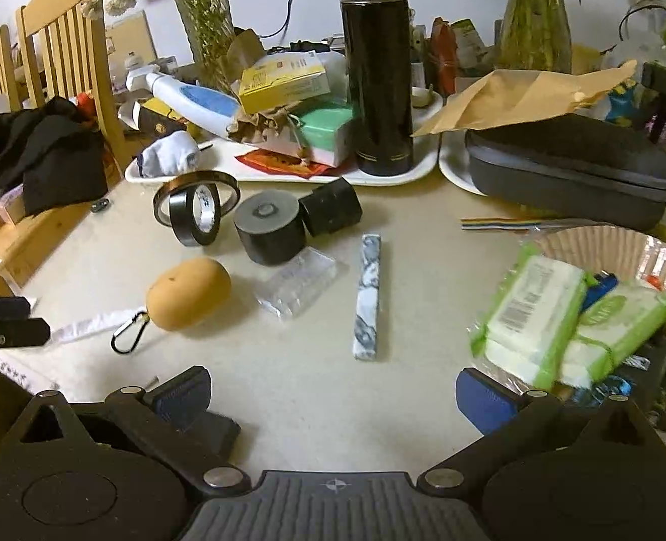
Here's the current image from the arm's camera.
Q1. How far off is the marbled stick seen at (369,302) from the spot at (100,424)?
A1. 8.7 in

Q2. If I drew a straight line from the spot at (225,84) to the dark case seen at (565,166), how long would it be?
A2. 19.6 in

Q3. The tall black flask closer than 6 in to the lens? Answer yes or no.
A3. no

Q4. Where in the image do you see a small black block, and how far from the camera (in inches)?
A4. (219,428), 8.3 in

